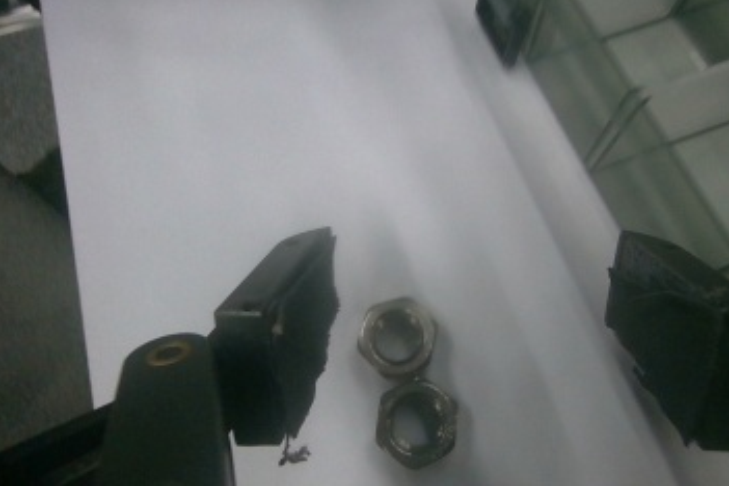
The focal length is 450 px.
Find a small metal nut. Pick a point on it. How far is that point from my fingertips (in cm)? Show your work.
Where the fingertips would meet: pixel (462, 262), depth ≈ 11.2 cm
Small metal nut: pixel (416, 397), depth ≈ 12.4 cm
Forward = object depth − fingertip depth = 12.4 − 11.2 = 1.2 cm
Right of the fingertips ≈ -1.2 cm
Down from the fingertips ≈ 3.8 cm
Distance = √(forward² + right² + down²) = √(1.2² + (-1.2)² + 3.8²) = 4.2 cm
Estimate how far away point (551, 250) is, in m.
0.144
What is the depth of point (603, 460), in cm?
12.4
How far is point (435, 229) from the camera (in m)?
0.147
